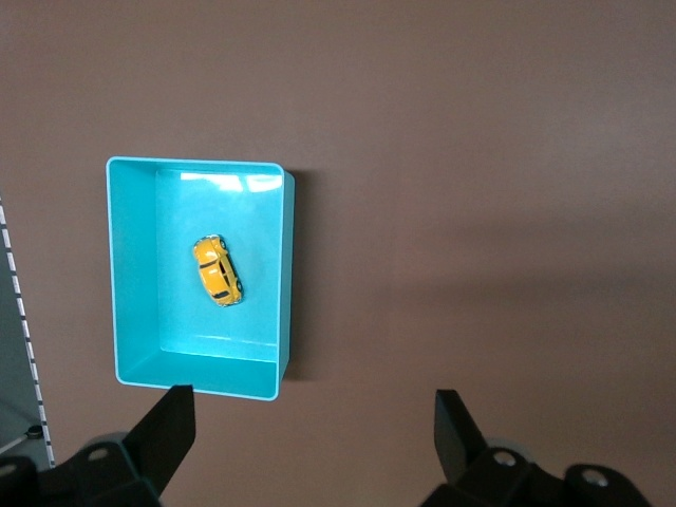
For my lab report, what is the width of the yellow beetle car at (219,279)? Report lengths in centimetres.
Close to 5.0 cm.
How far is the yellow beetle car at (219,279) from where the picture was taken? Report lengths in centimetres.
Looks like 61.3 cm.
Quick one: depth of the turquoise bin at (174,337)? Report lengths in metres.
0.678 m or so.
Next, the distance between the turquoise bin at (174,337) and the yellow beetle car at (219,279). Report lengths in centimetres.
About 15.2 cm apart.
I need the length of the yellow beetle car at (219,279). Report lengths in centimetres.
Roughly 10.7 cm.
